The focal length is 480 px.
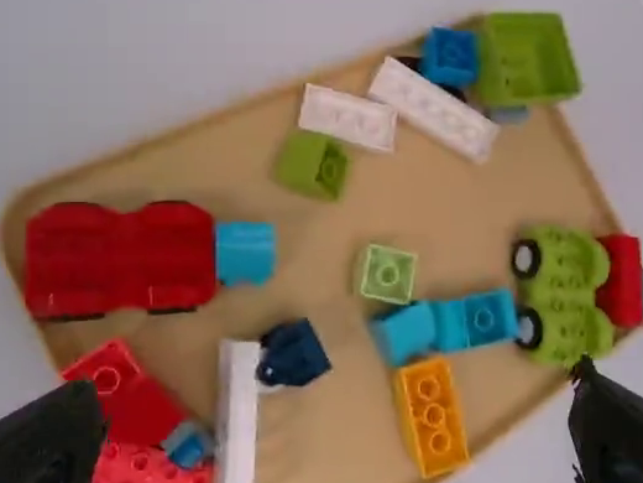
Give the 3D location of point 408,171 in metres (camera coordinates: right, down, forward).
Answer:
(0.061, -0.049, 0.335)

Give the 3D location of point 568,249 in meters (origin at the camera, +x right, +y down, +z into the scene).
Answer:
(0.172, 0.006, 0.330)

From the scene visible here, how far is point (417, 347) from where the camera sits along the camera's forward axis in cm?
29.3

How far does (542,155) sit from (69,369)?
1.136 ft

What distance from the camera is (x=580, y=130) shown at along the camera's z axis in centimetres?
38.5

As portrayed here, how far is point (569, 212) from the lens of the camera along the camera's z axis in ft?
1.20

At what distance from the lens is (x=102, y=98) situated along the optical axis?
11.63 inches

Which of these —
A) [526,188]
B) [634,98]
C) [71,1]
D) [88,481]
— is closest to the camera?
[88,481]

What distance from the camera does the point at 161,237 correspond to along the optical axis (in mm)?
262

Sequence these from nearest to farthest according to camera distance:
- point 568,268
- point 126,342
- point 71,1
point 126,342 → point 71,1 → point 568,268

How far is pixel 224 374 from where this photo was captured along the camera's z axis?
10.25 inches

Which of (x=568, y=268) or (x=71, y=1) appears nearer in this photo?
(x=71, y=1)

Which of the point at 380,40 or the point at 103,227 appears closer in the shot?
the point at 103,227

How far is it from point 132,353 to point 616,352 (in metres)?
0.34

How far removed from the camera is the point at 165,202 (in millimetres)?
267

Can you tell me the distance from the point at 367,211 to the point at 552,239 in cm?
13.0

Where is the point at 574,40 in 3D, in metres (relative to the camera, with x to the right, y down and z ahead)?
(0.217, -0.172, 0.399)

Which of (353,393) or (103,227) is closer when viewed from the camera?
(103,227)

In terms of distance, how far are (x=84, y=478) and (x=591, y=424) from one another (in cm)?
9.4

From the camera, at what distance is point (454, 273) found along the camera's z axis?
33.2 centimetres

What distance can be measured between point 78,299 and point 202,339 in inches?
2.82

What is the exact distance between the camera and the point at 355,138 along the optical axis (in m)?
0.32

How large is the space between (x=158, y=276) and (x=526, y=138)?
0.931ft
